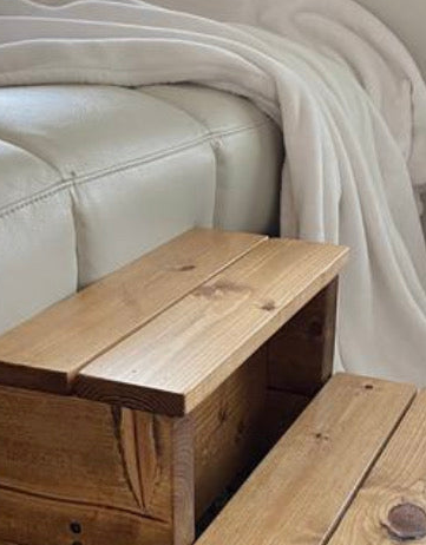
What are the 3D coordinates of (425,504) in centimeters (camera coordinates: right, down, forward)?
(21, 23, 98)

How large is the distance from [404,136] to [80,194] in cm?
91

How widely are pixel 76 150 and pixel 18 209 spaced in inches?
5.6

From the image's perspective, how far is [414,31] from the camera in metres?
1.88

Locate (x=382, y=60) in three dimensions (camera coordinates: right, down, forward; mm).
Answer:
(313, -389, 1840)

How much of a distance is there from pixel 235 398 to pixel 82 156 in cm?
35

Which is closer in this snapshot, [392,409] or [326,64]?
[392,409]

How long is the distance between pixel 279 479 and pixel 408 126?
38.4 inches

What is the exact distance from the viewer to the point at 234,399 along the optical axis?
120 centimetres

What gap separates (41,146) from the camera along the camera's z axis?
106 cm

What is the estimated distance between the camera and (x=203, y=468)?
1.14 meters

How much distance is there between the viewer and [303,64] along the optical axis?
5.30ft

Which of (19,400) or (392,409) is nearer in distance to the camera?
(19,400)

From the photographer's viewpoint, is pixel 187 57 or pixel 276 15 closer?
pixel 187 57

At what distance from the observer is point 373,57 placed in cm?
182

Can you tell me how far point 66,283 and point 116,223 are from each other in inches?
4.0

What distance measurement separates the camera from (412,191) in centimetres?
177

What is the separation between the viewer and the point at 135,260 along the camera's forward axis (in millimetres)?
1170

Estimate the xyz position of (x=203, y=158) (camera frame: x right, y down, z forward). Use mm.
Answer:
(-12, -148, 1299)

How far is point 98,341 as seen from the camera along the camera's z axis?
93cm

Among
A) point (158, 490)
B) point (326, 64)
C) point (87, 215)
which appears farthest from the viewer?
point (326, 64)

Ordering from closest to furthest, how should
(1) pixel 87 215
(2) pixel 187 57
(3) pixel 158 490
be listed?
(3) pixel 158 490
(1) pixel 87 215
(2) pixel 187 57

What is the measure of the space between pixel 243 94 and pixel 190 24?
0.15 metres
